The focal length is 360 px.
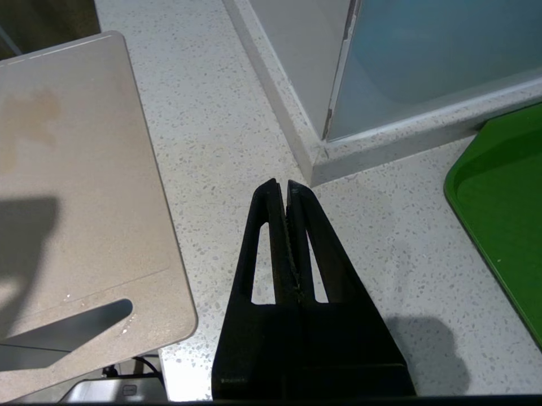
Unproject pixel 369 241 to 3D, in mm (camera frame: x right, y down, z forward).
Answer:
(86, 34, 327)

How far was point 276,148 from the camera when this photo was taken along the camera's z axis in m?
0.367

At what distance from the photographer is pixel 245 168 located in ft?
1.174

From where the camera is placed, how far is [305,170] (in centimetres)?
34.3

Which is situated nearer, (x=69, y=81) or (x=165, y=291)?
(x=165, y=291)

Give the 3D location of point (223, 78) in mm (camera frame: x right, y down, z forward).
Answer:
(-55, -142, 414)

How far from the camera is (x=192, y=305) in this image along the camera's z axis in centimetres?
29.8

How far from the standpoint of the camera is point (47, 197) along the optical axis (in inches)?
13.30

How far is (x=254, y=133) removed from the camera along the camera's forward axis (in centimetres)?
37.7

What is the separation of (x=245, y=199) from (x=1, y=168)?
25.1cm

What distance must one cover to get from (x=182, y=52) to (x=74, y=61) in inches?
5.06

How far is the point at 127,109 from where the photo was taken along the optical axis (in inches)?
15.40

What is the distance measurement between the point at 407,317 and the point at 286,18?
0.269 metres

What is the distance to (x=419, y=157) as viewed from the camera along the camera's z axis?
36.6cm

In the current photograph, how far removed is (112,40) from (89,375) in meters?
0.385

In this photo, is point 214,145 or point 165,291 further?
point 214,145

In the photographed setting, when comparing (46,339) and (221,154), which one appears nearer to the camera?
(46,339)

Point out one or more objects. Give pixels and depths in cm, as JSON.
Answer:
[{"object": "green tray", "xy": [537, 225], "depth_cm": 33.2}]
